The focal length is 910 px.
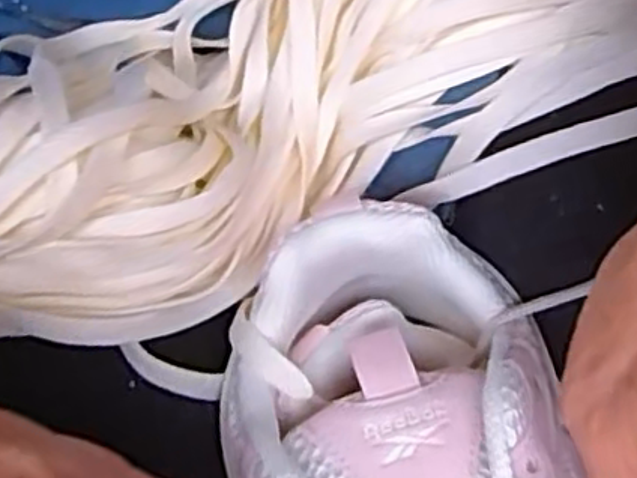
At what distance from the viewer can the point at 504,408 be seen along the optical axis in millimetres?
227

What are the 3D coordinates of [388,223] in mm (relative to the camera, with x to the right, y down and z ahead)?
(21, -5, 270)

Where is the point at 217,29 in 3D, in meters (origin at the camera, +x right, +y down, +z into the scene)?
(-0.034, -0.071, 0.306)

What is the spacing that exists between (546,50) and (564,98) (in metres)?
0.015

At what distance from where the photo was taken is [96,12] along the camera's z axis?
0.305 meters

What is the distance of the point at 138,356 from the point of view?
0.889ft

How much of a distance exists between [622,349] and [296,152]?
0.487 ft

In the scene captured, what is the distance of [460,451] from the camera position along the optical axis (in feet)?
0.773

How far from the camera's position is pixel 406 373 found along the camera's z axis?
0.251 m

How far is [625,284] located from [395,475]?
0.092 m

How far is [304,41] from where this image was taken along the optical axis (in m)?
0.284

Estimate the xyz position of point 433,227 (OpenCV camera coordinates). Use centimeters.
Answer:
(3.4, -0.4, 26.9)

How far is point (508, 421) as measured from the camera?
0.225 meters

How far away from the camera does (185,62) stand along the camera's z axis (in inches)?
12.17

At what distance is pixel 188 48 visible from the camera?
1.008 feet
